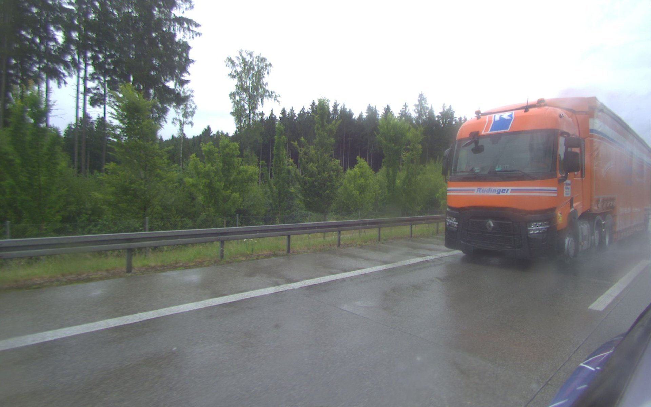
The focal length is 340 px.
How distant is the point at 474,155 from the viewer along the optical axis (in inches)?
364

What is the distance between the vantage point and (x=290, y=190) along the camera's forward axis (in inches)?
596

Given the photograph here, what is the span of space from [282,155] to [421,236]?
6.41 meters

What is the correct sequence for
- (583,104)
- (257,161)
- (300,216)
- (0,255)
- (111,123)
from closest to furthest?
(0,255)
(583,104)
(111,123)
(257,161)
(300,216)

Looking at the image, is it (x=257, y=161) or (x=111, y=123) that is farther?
(x=257, y=161)

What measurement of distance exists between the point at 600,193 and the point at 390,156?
32.6 feet

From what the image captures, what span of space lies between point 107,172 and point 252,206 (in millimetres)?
20975

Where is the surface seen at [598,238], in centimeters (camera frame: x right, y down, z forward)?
(747, 101, 905)

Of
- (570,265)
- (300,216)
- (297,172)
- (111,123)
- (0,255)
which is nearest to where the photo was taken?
(0,255)

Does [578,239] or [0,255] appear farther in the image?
[578,239]

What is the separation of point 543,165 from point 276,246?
24.6 feet

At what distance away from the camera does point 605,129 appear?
8.77 metres

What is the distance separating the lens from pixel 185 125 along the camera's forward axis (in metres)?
75.3

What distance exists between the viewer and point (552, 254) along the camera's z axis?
6.73 m

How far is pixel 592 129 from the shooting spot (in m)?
8.35

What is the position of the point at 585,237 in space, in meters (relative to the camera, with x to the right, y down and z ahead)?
(5.82, 0.81, 7.42)

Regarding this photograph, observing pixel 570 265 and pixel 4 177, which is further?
pixel 4 177

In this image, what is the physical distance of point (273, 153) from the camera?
1322cm

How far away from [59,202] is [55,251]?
3.79 meters

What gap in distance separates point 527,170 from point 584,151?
3.05 meters

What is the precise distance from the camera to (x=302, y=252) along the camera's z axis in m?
9.31

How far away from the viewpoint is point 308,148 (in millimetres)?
15009

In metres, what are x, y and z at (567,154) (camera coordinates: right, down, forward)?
(5.04, -0.89, 6.88)
